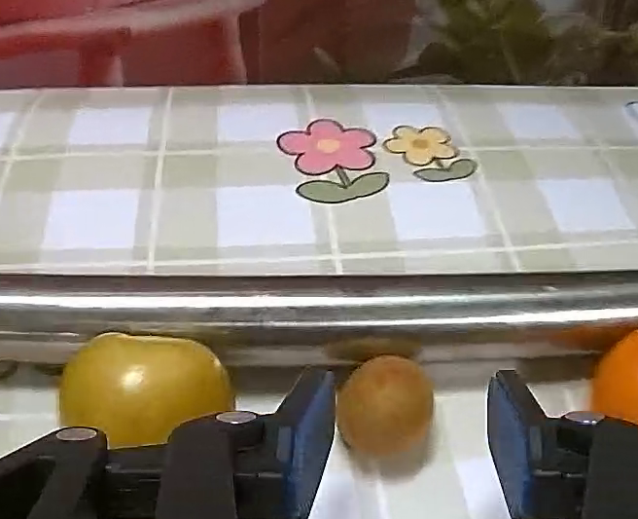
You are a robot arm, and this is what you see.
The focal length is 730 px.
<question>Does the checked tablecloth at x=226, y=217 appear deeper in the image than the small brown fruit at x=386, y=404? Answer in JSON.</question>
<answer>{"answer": true}</answer>
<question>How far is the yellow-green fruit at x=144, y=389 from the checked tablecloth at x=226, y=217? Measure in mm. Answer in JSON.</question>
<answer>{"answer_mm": 113}</answer>
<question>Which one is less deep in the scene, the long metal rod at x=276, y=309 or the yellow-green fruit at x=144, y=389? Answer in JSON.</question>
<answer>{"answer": "yellow-green fruit"}</answer>
